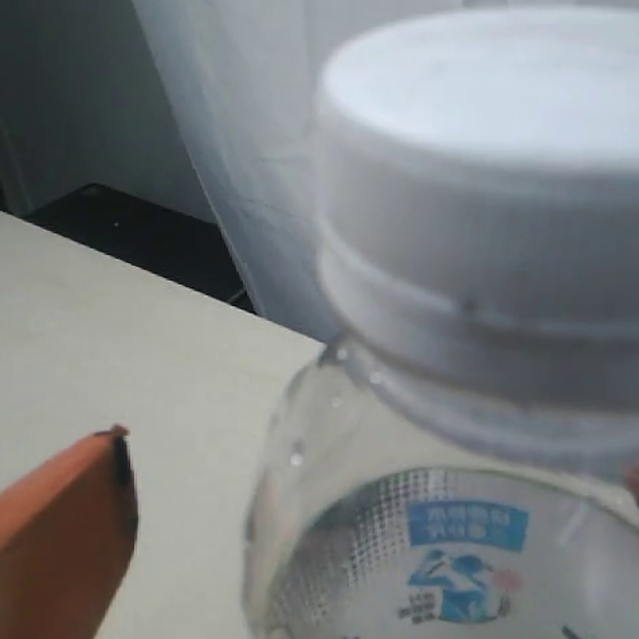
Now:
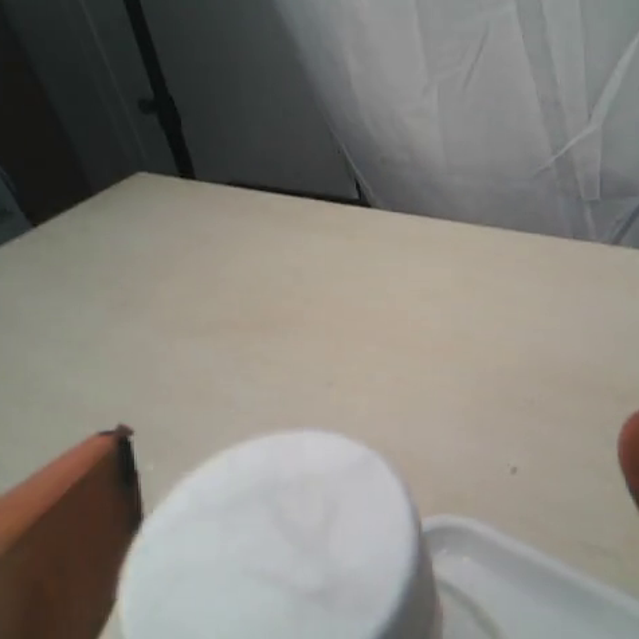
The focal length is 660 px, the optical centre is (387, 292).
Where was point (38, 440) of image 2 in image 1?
out of view
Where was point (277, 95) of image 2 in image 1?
[151, 86]
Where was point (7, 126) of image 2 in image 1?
out of view
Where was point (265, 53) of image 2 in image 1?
[138, 27]
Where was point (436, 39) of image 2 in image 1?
[329, 45]
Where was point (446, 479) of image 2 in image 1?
out of view
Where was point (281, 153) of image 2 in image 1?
[154, 160]
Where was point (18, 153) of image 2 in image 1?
out of view
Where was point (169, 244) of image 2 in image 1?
out of view
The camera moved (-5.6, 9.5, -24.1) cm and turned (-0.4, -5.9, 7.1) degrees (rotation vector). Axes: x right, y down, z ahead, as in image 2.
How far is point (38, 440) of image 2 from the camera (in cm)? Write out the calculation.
In image 1: out of view, so can't triangulate
Estimated depth ≈ 46.4 cm
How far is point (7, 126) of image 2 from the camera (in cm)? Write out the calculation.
In image 1: out of view, so can't triangulate
Estimated depth ≈ 151.8 cm
